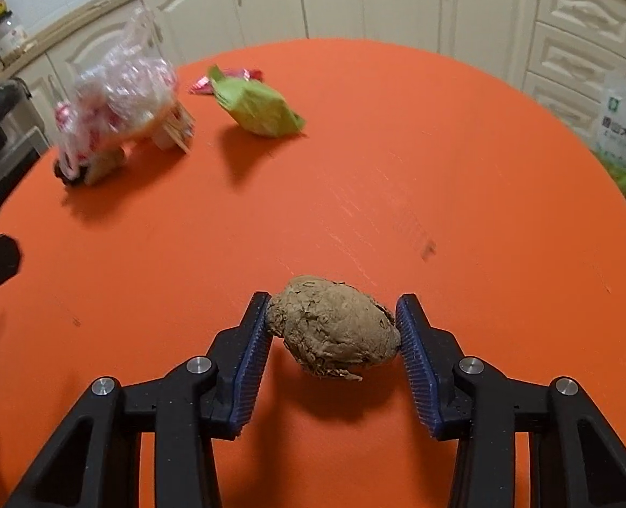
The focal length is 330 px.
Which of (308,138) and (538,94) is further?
(538,94)

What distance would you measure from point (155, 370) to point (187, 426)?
0.304ft

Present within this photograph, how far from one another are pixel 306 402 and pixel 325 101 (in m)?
0.216

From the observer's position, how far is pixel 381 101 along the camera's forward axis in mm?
233

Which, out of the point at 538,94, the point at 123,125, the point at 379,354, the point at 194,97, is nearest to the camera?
the point at 379,354

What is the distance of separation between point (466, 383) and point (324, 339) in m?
0.046

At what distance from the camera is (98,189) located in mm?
226

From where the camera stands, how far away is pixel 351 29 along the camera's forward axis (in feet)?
4.573

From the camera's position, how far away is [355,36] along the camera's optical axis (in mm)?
1420

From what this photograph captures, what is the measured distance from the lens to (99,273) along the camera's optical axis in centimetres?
17.7

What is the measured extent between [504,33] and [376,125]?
1240 mm

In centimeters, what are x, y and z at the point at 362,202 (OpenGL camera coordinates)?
(2.7, 2.8, -17.9)

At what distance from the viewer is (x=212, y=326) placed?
0.491ft

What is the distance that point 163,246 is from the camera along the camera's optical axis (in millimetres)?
182

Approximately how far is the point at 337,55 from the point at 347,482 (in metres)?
0.345

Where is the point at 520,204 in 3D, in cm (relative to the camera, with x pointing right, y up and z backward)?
(11.8, 2.6, -16.1)

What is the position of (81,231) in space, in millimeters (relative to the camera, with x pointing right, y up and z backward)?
(-171, 12, -202)

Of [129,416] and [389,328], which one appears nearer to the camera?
[129,416]

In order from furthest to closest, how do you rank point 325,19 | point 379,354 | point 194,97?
point 325,19 > point 194,97 > point 379,354

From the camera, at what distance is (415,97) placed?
23.2 centimetres

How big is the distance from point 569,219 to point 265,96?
0.671 ft

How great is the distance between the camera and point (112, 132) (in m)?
0.191

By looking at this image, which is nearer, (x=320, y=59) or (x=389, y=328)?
(x=389, y=328)
